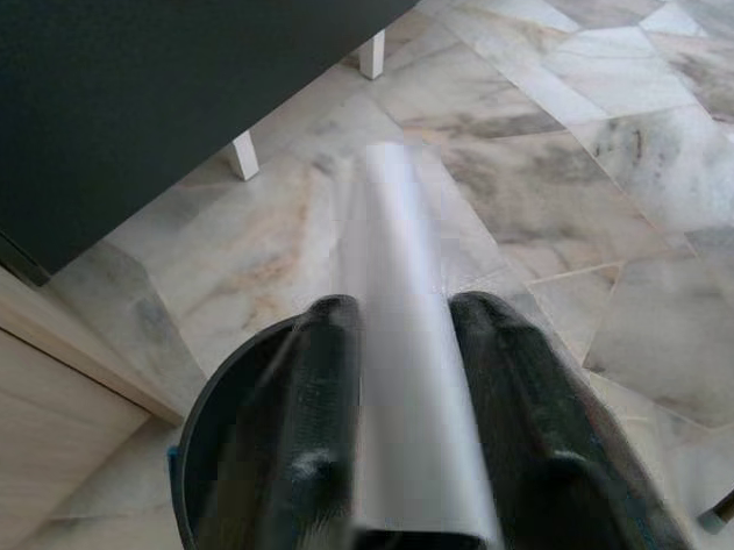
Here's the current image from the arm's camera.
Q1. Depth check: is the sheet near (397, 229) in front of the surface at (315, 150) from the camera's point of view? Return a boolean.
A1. true

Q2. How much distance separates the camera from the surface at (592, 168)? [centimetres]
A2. 96.9 centimetres

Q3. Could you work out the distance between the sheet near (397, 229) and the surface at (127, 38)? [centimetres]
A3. 47.3 centimetres

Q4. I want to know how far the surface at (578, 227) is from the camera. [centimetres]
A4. 90.0 centimetres

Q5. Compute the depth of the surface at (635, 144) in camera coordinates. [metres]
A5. 1.007 metres

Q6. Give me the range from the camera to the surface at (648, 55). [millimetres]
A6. 1146 millimetres

